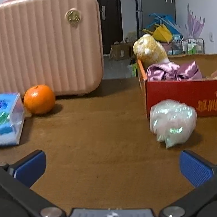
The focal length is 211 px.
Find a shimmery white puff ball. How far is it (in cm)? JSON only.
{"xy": [172, 123], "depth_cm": 25.2}
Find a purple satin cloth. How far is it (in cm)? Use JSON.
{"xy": [173, 71], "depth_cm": 37.8}
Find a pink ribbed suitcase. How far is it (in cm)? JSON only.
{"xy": [37, 44], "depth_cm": 40.8}
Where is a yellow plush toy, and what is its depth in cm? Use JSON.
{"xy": [148, 48], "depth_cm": 42.5}
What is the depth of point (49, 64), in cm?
42.7
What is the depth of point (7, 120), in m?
0.28
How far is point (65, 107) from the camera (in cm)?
42.3
